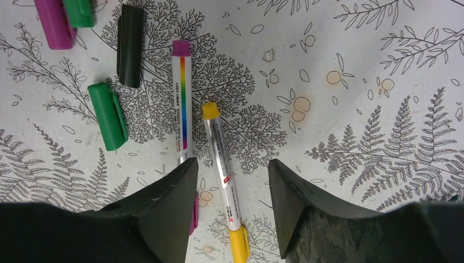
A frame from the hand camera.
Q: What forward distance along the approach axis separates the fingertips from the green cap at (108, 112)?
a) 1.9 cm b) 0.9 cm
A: a
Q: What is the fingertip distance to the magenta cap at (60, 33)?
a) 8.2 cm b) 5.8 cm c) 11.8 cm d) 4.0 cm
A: c
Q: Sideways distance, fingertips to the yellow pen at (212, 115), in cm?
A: Left by 1.3 cm.
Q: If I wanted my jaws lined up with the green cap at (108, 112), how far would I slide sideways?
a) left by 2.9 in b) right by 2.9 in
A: a
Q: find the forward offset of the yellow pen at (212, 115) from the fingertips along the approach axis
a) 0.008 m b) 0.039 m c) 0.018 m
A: c
